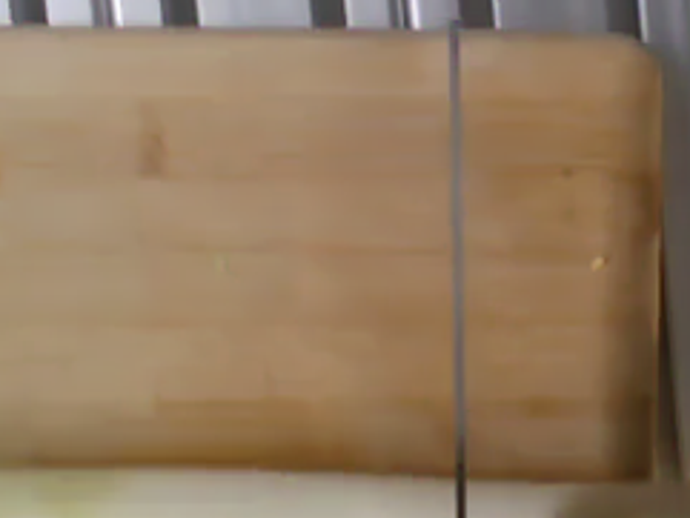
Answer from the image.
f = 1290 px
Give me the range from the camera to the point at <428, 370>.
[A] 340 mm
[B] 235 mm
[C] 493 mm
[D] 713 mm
[A] 340 mm
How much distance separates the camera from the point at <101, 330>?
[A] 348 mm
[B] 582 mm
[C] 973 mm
[A] 348 mm
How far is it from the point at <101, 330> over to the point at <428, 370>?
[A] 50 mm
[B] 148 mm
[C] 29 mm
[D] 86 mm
[D] 86 mm
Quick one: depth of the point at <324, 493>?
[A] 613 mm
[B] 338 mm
[B] 338 mm
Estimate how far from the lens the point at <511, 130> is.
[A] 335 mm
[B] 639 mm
[A] 335 mm
